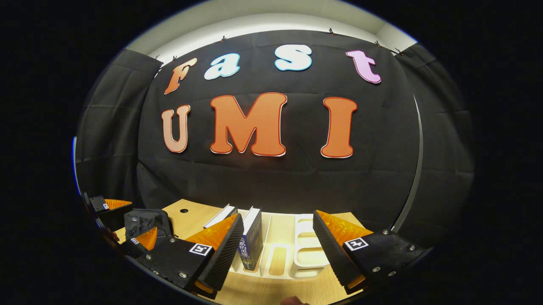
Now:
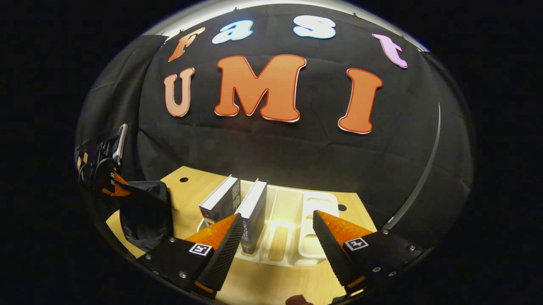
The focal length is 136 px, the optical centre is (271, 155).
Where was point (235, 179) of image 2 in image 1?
[232, 208]
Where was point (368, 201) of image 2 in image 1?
[363, 217]
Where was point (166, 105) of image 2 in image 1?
[165, 140]
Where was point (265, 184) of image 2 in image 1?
[259, 210]
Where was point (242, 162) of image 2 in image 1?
[238, 196]
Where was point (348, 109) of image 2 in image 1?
[328, 137]
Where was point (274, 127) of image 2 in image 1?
[264, 162]
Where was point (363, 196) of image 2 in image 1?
[357, 214]
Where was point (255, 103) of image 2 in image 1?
[246, 141]
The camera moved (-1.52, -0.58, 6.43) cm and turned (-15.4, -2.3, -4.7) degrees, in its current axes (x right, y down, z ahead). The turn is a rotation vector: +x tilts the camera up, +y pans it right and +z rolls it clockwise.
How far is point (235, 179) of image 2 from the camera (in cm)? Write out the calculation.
Match in image 1: (232, 208)
Lens distortion: too large to triangulate
Depth by eye ≈ 34.9 cm
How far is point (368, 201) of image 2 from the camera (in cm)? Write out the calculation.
Match in image 1: (363, 217)
Lens distortion: too large to triangulate
Depth by eye ≈ 63.5 cm
